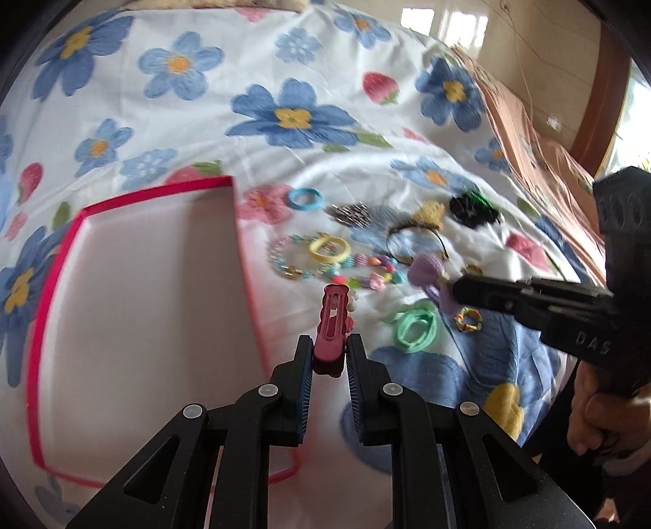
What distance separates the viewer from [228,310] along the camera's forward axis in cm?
17.8

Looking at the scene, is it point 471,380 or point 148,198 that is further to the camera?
point 148,198

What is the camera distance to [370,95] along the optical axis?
0.532m

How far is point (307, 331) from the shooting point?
0.177m

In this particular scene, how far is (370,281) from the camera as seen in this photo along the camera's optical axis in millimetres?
220

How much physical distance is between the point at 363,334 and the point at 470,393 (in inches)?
3.76

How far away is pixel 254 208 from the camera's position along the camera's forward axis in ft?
0.932

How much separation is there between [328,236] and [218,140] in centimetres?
31.8

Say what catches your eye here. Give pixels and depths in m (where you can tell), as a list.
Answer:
- bedspread (285, 61)
- mint green hair ties (417, 326)
- red-rimmed tray (240, 244)
- bow (427, 271): 0.155 m
- small multicolour ring (468, 320)
- pink hair clip (333, 326): 0.129 m

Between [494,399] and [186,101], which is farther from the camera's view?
[186,101]

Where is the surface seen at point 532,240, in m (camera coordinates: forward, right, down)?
(0.331, 0.352, -0.066)

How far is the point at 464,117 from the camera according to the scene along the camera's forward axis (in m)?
0.566

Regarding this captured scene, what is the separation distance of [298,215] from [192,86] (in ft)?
1.318

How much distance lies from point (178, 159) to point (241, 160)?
119 mm

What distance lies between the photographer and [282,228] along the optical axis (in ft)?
0.862

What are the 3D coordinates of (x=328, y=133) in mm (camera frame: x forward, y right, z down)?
(452, -3, -293)

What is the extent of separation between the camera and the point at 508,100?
27.60 inches

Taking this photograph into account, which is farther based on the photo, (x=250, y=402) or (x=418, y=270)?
(x=418, y=270)
